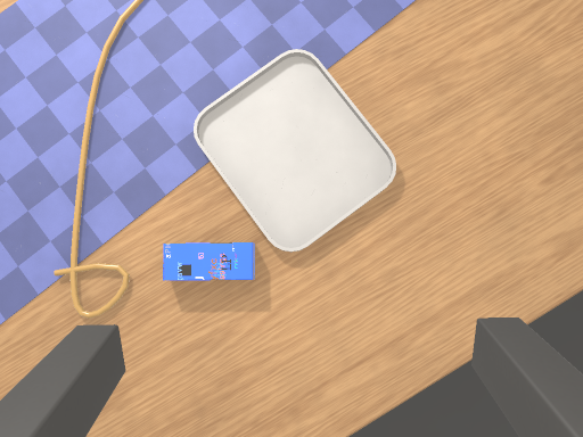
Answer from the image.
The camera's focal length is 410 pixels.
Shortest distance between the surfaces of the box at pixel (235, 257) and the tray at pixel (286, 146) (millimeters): 13
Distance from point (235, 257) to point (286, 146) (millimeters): 124
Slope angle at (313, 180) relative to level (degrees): 0
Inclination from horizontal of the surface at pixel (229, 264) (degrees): 0
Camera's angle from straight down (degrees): 7
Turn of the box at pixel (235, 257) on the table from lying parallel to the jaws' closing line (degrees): 0
